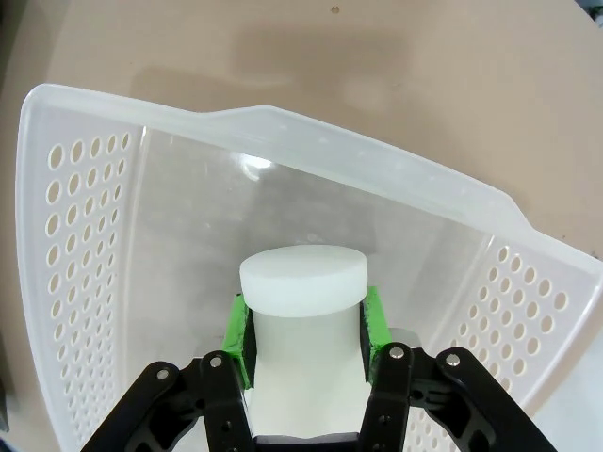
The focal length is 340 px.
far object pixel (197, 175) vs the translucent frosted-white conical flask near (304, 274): Pixel (197, 175)
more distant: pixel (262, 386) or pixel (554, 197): Pixel (554, 197)
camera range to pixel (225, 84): 13.7 cm
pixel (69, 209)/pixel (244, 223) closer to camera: Pixel (69, 209)
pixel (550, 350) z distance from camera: 11.2 cm
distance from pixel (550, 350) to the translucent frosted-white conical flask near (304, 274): 11.0 cm
